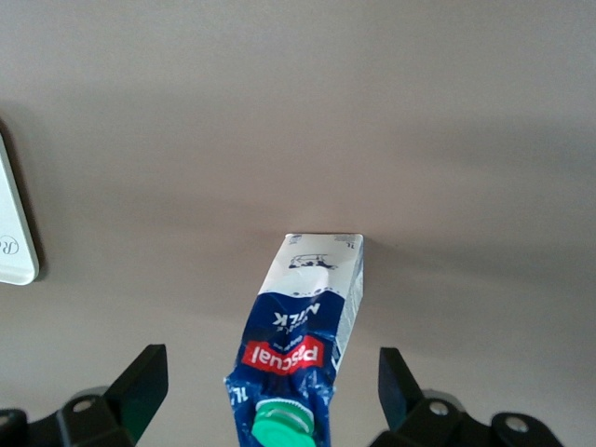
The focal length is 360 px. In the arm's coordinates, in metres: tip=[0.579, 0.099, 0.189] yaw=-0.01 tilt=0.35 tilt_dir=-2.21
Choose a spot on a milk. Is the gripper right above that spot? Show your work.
Milk: pixel (303, 326)
Going straight down, the gripper lands at: (328, 210)
Offset right in the picture ~ 0.002 m
Offset up in the picture ~ -0.022 m
Picture right, in the arm's axes = (cos(yaw), sin(yaw)) = (cos(-0.01), sin(-0.01)) = (1.000, -0.010)
Picture up, in the arm's axes = (-sin(yaw), cos(yaw)) = (0.010, 1.000)
Move = offset right * picture right + offset up * picture up = 0.002 * (1.000, -0.010) + (-0.022) * (0.010, 1.000) = (0.002, -0.022) m
Goal = tip + move = (0.579, 0.099) + (0.002, -0.022) = (0.581, 0.077) m
Length of the move = sqrt(0.002**2 + (-0.022)**2) = 0.022 m
Lined up (within 0.02 m)? 0.022 >= 0.02, so no
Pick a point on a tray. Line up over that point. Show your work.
Tray: pixel (13, 233)
Going straight down, the gripper lands at: (328, 210)
Offset right in the picture ~ -0.385 m
Offset up in the picture ~ -0.055 m
Picture right, in the arm's axes = (cos(yaw), sin(yaw)) = (cos(-0.01), sin(-0.01)) = (1.000, -0.010)
Picture up, in the arm's axes = (-sin(yaw), cos(yaw)) = (0.010, 1.000)
Move = offset right * picture right + offset up * picture up = -0.385 * (1.000, -0.010) + (-0.055) * (0.010, 1.000) = (-0.386, -0.051) m
Goal = tip + move = (0.579, 0.099) + (-0.386, -0.051) = (0.193, 0.048) m
Length of the move = sqrt((-0.386)**2 + (-0.051)**2) = 0.389 m
Lined up before the move (within 0.02 m)? 0.389 >= 0.02, so no
